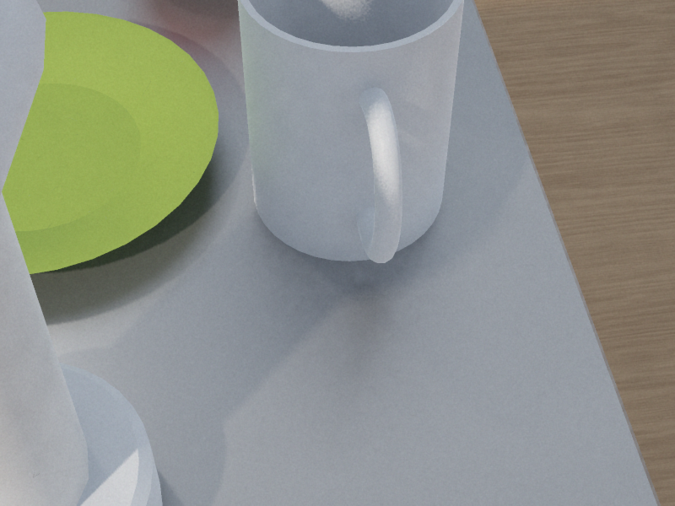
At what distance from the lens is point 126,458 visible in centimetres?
36.6

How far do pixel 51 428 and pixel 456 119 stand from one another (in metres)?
0.27

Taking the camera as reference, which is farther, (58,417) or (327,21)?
(327,21)

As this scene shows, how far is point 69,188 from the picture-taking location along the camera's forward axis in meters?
0.49

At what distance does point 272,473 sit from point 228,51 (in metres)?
0.24

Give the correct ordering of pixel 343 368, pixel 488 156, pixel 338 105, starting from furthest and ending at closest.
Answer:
pixel 488 156 → pixel 343 368 → pixel 338 105

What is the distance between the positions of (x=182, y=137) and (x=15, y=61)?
0.808 ft

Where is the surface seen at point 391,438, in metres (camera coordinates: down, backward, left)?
(0.069, -0.411, -0.020)

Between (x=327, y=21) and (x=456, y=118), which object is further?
(x=456, y=118)

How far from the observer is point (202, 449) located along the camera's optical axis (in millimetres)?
408

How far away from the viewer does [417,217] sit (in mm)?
461

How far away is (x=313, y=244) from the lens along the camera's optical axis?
0.46 metres

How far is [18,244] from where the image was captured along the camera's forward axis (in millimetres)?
287

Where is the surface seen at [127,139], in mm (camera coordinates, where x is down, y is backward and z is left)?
(-52, -507, 96)

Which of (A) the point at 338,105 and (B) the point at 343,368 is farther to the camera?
(B) the point at 343,368

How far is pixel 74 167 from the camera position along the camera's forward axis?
1.625 feet

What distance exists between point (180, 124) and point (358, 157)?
0.12m

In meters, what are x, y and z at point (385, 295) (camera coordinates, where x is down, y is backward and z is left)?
(0.018, -0.454, -0.020)

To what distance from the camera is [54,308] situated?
0.45 meters

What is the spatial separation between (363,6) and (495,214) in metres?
0.11

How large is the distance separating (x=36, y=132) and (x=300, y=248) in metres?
0.14

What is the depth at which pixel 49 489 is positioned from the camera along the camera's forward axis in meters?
0.33

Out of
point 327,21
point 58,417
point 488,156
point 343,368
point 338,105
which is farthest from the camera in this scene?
point 488,156
